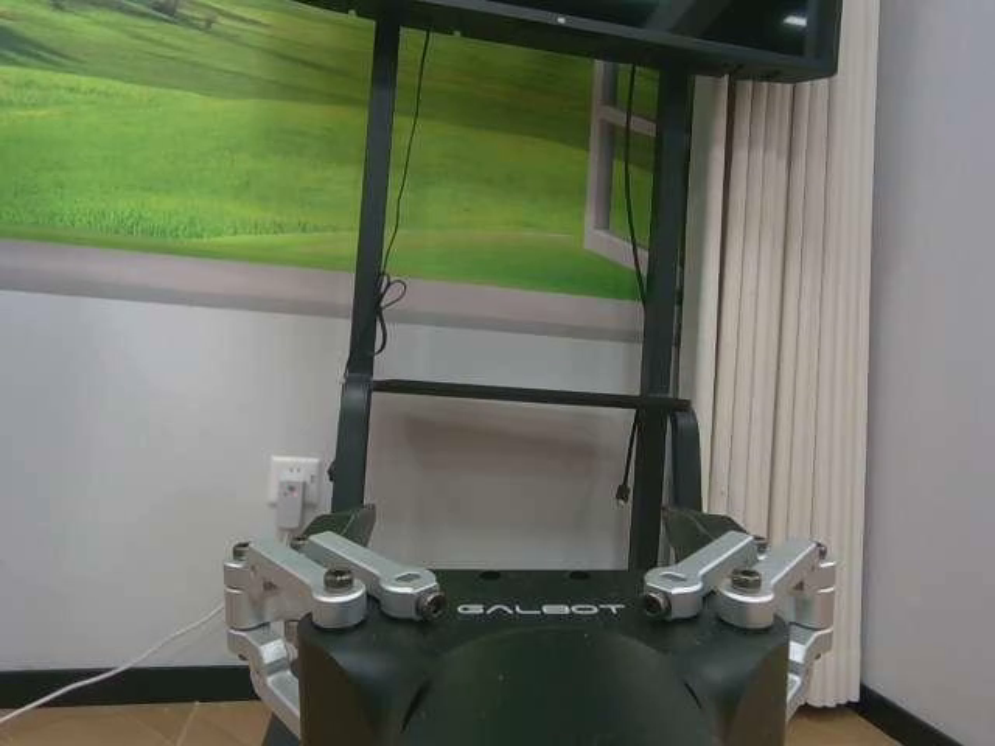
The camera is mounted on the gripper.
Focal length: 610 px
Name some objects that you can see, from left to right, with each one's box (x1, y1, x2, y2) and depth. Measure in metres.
- green landscape mural: [0, 0, 634, 298], 1.064 m
- white wall socket: [266, 455, 320, 507], 1.090 m
- white power adapter: [277, 477, 306, 532], 1.060 m
- black metal TV stand: [311, 0, 835, 569], 0.993 m
- black cable: [353, 30, 431, 356], 1.126 m
- beige curtain: [681, 0, 880, 706], 1.128 m

